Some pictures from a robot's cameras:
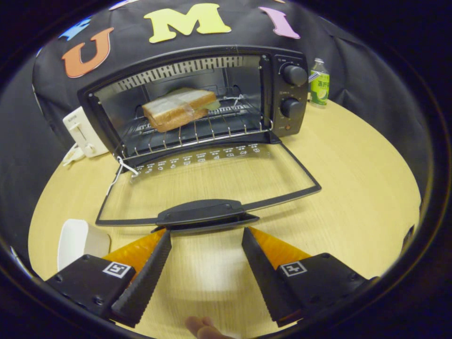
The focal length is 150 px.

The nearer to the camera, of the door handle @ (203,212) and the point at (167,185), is the door handle @ (203,212).
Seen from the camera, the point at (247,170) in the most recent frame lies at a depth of 9.5 inches.
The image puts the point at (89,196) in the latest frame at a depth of 8.0 inches.
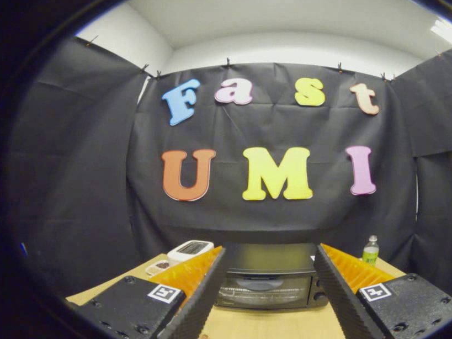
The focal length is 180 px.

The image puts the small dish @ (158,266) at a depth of 24.9 inches.
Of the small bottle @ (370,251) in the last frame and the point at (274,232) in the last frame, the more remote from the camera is the point at (274,232) in the last frame.
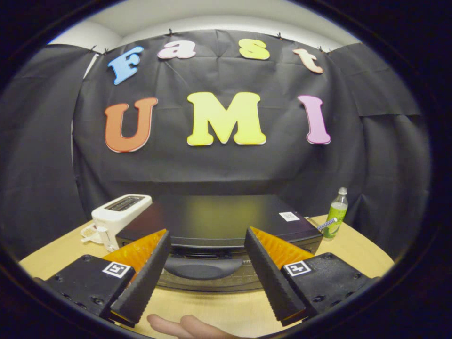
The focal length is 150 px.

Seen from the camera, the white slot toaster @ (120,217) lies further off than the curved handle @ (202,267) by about 5.8 inches.
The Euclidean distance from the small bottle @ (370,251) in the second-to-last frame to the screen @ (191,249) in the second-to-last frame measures 25.7 inches.
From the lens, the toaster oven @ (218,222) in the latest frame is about 9.9 inches away.
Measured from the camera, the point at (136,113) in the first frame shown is 11.1 inches away.
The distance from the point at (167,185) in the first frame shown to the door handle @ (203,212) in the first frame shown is 4.4 inches.
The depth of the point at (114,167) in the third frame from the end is 10.5 inches.
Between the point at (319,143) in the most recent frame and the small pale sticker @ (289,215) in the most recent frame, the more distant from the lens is the point at (319,143) in the most recent frame.
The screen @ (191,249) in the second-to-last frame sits 23.8 inches from the camera.
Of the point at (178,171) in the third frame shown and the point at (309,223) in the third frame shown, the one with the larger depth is the point at (178,171) in the third frame shown.
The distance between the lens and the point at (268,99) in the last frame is 25.7 inches.
